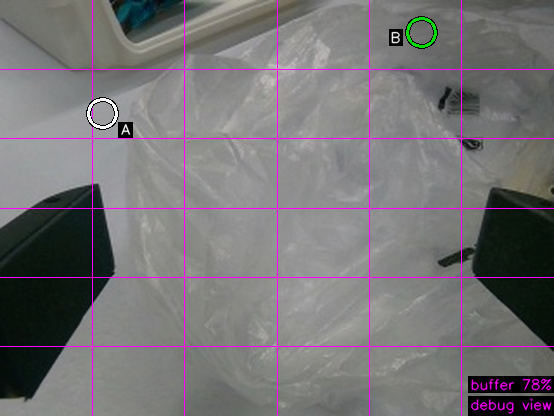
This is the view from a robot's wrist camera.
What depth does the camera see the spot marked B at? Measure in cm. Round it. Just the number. 31
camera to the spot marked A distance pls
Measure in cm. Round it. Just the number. 25
